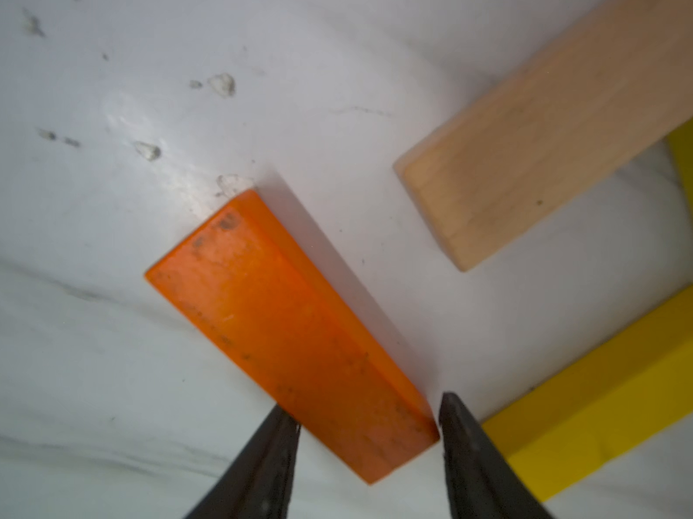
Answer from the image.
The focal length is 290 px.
Measured against the pale bar seen at (x=547, y=132) and the orange block seen at (x=289, y=330), the gripper tips sit closer to the orange block.
